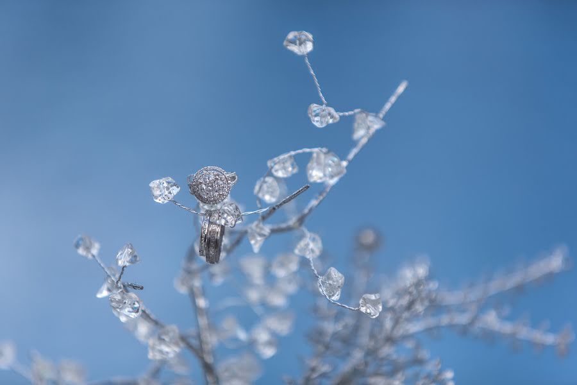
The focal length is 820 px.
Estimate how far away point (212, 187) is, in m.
0.202
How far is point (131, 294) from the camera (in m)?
0.200
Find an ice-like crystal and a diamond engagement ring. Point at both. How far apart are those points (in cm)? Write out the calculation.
Ice-like crystal: pixel (325, 167), depth: about 20.0 cm
Diamond engagement ring: pixel (211, 184), depth: about 20.2 cm
Gap in the image plane: about 2.8 cm
Depth gap = 20.2 - 20.0 = 0.2 cm
Straight-line distance = sqrt(gap in the image plane^2 + depth gap^2) = sqrt(2.8^2 + 0.2^2) = 2.8 cm
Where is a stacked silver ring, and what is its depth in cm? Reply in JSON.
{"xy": [211, 237], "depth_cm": 20.1}
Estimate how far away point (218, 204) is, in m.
0.205
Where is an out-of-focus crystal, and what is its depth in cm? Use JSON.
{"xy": [165, 343], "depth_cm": 22.0}
